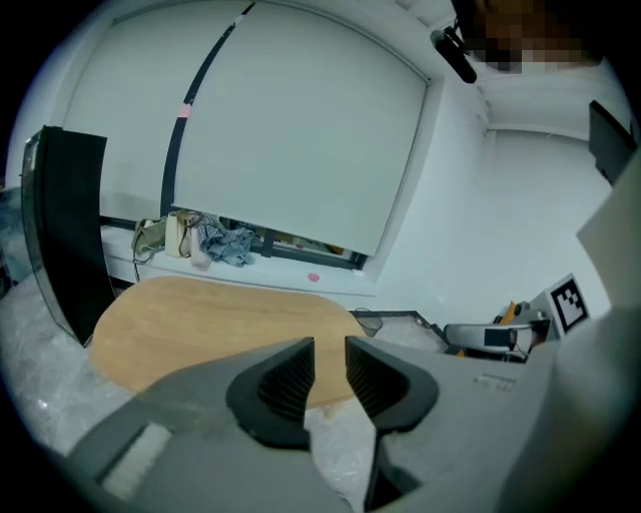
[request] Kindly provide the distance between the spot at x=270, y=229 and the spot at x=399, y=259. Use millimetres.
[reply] 1081
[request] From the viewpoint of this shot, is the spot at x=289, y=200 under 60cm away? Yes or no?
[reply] no
